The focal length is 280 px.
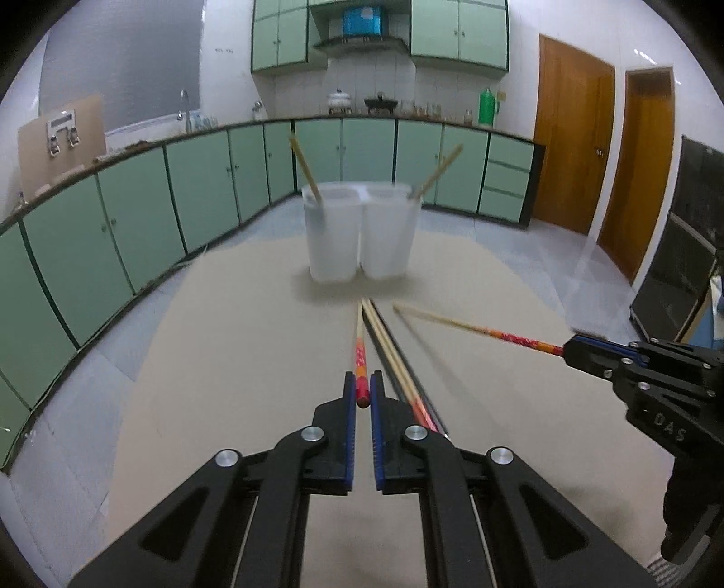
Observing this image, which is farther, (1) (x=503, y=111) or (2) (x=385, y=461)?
(1) (x=503, y=111)

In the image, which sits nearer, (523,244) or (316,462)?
(316,462)

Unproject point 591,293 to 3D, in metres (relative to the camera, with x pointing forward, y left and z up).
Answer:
(1.308, -1.448, 0.087)

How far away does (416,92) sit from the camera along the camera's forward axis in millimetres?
1958

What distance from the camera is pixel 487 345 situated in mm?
296

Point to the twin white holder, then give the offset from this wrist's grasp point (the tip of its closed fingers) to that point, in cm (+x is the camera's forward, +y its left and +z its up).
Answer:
(359,236), offset (22.0, 0.2, 12.7)

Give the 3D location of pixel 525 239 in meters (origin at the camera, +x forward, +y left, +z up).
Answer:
(1.849, -1.277, 0.531)

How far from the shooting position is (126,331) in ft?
3.175

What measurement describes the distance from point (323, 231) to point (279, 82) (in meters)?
3.098

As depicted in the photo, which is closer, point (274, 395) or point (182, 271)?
point (274, 395)

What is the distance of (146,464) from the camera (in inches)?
6.37

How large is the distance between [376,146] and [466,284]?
6.669ft

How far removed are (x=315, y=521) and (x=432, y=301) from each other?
0.949 ft

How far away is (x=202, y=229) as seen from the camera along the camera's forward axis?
1.465 metres

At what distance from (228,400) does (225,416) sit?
17mm

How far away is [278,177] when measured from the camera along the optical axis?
2102mm

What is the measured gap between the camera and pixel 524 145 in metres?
1.568

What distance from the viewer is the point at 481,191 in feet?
6.326
